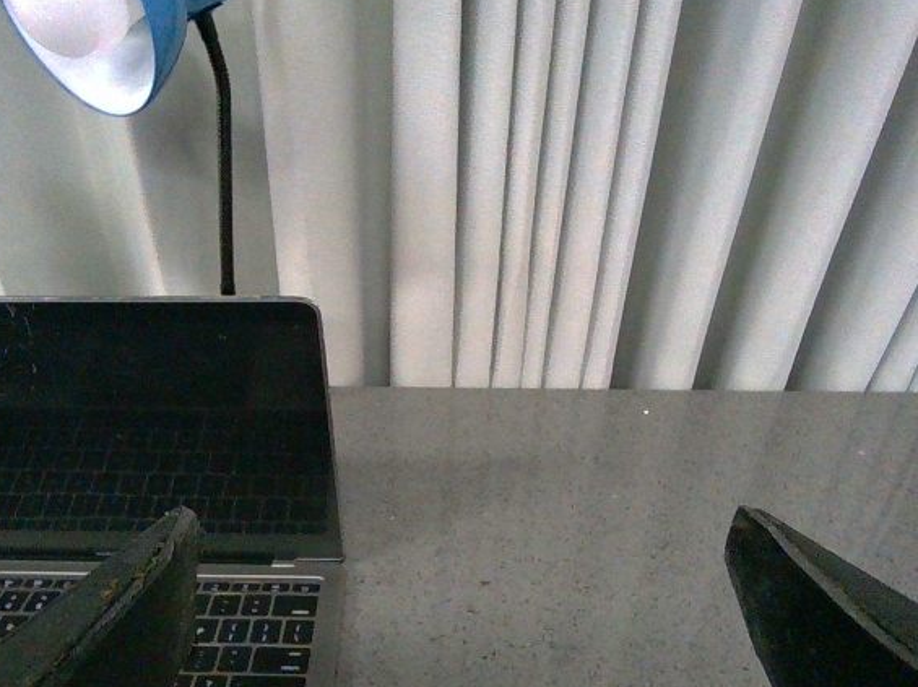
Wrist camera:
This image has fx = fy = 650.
The remaining forward travel before the fingers are even with the blue-shaded lamp located at (108, 41) is 31.3 cm.
Relative to where the gripper currently aims, the blue-shaded lamp located at (108, 41) lies 16.5 cm left and 5.6 cm up.
